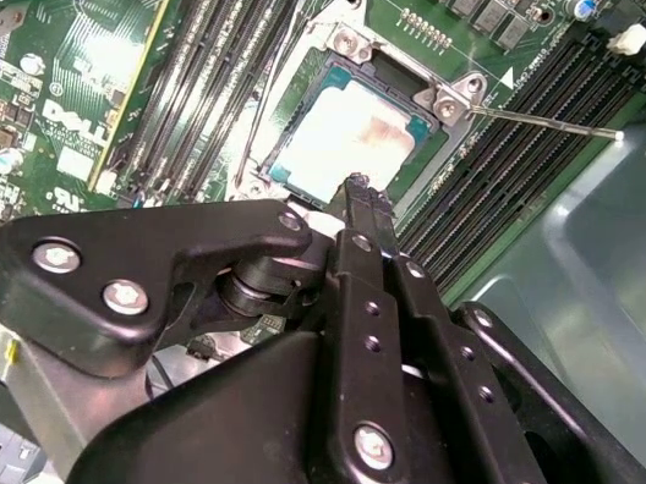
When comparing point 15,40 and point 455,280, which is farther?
point 455,280

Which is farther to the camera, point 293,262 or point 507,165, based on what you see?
point 507,165

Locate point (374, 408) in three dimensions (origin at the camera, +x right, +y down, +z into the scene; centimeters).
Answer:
(0.7, 2.3, 6.8)

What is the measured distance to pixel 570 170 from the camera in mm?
205

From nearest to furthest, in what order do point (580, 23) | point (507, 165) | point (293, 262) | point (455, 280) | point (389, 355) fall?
point (389, 355) → point (293, 262) → point (580, 23) → point (507, 165) → point (455, 280)

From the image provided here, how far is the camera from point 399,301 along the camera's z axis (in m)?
0.112

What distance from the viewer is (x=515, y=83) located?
0.187 m

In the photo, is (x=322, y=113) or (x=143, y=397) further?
(x=322, y=113)

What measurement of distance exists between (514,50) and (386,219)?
0.292ft

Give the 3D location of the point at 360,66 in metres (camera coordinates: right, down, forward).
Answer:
(0.014, -0.066, 0.182)

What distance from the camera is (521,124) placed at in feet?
0.637

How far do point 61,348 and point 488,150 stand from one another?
0.177 metres

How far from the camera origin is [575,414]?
0.323 ft

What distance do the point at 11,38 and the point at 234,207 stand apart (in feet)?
0.455

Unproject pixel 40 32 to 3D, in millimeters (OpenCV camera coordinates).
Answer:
(-105, -78, 178)

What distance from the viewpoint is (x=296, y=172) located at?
0.655ft

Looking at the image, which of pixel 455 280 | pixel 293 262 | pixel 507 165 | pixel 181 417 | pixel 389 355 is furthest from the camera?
pixel 455 280

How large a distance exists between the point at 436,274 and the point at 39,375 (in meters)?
0.191

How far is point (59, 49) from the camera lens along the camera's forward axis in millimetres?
181

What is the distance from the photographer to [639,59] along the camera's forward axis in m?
0.168

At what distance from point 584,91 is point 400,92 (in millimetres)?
70

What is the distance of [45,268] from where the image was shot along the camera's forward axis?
0.066 meters

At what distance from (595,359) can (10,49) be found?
23.9 cm
